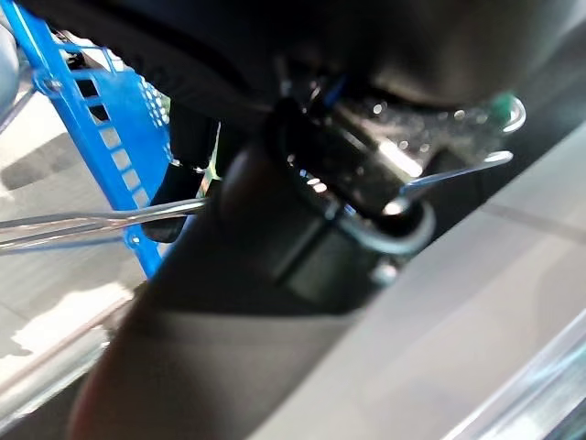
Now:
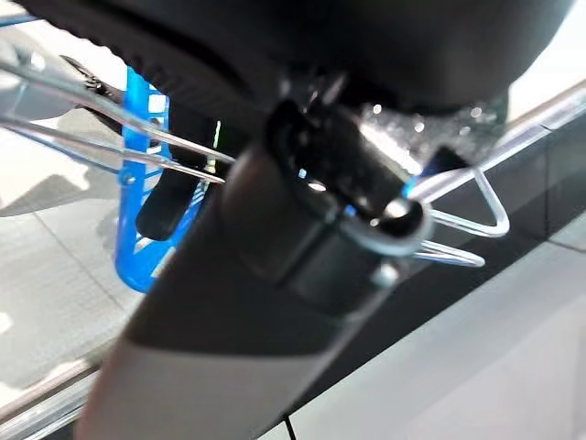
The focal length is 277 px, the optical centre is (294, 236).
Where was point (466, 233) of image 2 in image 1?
hidden
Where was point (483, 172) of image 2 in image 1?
hidden
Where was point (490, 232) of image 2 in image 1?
hidden
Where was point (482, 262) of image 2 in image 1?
hidden
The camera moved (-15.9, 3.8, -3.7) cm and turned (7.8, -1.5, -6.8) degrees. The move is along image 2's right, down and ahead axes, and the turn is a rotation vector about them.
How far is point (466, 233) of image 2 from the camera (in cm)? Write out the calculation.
Match in image 1: hidden, so can't triangulate
Estimated depth ~ 60.7 cm
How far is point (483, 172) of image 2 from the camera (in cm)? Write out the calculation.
Match in image 1: hidden, so can't triangulate
Estimated depth ~ 56.8 cm
